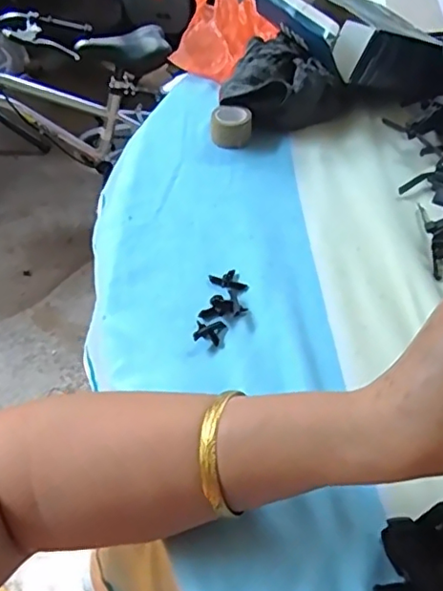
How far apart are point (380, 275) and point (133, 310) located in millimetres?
178

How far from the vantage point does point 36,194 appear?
194.9 centimetres

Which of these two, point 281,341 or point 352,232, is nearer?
point 281,341

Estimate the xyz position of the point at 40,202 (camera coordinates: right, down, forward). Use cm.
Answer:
(-60.8, -31.2, 192.5)

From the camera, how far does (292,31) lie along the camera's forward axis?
1.820ft

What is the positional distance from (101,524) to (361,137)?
0.41 m

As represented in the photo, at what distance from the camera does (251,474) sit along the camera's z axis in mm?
254

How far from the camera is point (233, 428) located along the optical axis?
0.26 metres

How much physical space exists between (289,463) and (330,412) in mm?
28

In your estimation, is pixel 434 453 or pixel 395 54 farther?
pixel 395 54

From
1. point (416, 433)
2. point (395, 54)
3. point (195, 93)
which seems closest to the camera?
point (416, 433)

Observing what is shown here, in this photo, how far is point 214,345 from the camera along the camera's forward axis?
0.38 metres

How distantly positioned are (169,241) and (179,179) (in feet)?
0.27

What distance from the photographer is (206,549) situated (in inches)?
11.34

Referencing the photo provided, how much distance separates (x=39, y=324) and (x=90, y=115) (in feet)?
1.94

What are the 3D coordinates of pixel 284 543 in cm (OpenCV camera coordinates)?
(3.1, 12.1, 28.9)

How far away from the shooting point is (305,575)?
27.9cm

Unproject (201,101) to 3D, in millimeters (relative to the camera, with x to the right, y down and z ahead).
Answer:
(-20, -202, 593)

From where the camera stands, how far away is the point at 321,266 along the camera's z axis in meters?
0.42

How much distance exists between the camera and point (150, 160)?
52.3 cm

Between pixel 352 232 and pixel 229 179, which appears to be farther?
pixel 229 179

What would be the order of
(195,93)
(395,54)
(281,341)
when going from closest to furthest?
(281,341) < (395,54) < (195,93)

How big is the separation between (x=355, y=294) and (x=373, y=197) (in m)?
0.11
